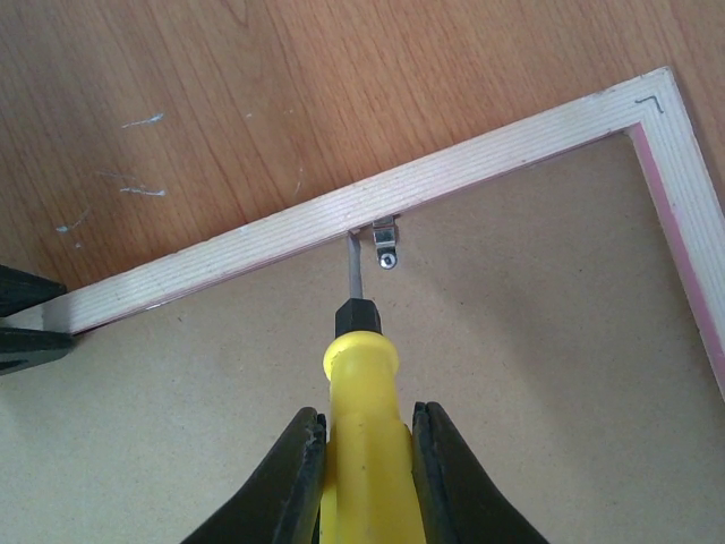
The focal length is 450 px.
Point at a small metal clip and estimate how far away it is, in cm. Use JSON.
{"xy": [385, 240], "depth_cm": 17.6}
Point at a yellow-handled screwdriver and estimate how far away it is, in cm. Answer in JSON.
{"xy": [360, 363], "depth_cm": 10.4}
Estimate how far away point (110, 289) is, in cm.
18.2
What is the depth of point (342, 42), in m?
0.179
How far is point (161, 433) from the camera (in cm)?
18.9
